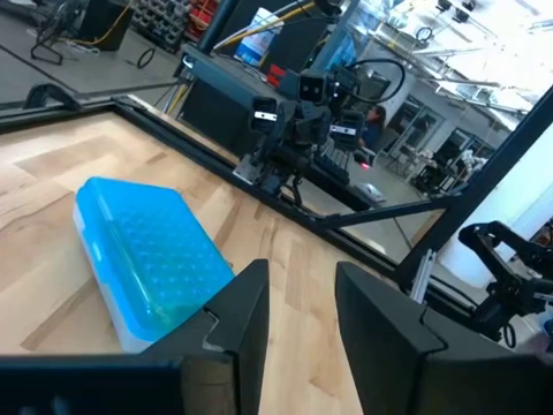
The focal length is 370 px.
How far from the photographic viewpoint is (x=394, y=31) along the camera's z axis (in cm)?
572.9

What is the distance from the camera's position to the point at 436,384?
0.179 feet

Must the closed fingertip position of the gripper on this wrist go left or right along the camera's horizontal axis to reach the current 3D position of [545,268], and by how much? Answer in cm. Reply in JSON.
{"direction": "right", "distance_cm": 65.3}

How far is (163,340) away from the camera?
0.205 feet

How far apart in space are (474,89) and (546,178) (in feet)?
6.124

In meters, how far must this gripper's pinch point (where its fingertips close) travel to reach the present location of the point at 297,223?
0.751

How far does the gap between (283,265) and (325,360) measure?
7.56 inches

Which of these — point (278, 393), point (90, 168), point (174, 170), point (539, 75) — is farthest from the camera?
point (539, 75)

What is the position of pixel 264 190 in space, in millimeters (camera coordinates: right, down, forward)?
(-29, -39, 874)

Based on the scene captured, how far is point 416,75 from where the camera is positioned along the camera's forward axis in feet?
18.670

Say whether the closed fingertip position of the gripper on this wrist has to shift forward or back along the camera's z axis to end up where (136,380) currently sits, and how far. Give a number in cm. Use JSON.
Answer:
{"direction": "back", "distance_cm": 7.5}

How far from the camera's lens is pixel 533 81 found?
5218 millimetres

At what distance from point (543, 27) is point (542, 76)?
637 millimetres

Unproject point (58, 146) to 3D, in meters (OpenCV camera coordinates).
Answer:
(-0.354, -0.098, 0.594)

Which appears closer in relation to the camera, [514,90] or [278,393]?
[278,393]

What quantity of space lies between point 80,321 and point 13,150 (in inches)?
12.35

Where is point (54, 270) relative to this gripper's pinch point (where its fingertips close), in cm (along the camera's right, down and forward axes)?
(-24.3, 4.6, 27.7)

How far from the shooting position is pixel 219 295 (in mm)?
79

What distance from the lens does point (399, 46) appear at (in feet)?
18.948

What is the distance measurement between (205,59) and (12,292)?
144.1 centimetres

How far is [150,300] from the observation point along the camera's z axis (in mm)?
338

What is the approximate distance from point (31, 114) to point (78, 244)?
1.001 feet

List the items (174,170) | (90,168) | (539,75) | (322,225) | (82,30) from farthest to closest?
(539,75)
(82,30)
(322,225)
(174,170)
(90,168)

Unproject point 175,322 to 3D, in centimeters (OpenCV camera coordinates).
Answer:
(-9.2, 10.5, 33.7)

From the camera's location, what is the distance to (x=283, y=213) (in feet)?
2.911

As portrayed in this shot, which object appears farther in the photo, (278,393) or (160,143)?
(160,143)

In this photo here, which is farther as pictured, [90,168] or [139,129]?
[139,129]
